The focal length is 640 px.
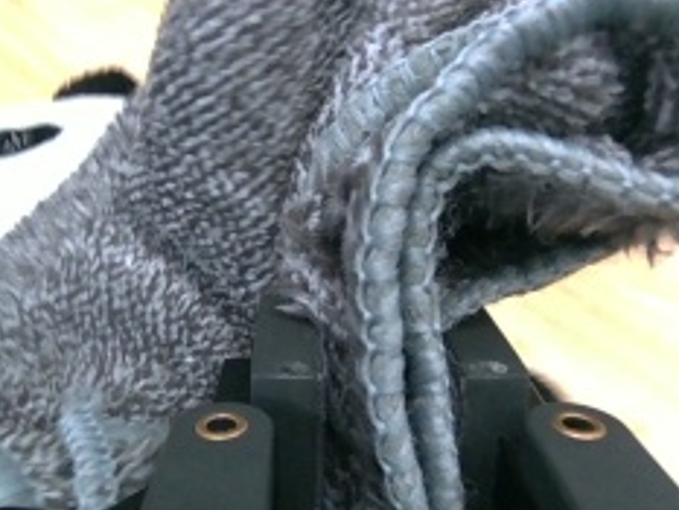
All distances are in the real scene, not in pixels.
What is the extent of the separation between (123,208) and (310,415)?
7.0cm

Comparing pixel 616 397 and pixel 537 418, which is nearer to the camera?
pixel 537 418

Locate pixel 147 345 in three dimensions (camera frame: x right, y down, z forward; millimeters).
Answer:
(-34, 16, 111)

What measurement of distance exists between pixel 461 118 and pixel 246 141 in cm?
4.6

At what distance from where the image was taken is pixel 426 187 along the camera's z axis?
77 mm

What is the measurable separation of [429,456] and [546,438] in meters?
0.014

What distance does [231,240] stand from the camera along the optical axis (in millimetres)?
115

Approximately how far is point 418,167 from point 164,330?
0.198 ft

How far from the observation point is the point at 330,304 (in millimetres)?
82

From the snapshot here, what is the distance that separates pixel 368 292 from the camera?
7.4cm

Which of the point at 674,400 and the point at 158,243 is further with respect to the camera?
the point at 674,400

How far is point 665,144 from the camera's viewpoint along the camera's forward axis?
8.5 cm

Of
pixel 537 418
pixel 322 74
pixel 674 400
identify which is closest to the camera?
pixel 537 418

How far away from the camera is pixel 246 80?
0.357ft

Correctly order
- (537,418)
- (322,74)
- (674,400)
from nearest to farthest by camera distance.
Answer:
(537,418) < (322,74) < (674,400)

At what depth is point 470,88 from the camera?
0.076 meters

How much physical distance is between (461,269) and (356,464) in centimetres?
3.1

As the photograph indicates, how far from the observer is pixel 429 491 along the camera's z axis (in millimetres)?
75

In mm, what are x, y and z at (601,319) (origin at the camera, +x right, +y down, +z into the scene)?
(101, 25, 249)

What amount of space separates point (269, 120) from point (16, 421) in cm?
6.3

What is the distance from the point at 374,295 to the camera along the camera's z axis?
0.074m

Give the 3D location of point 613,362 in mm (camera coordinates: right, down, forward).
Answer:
(103, 41, 241)

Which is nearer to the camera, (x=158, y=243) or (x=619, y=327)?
(x=158, y=243)
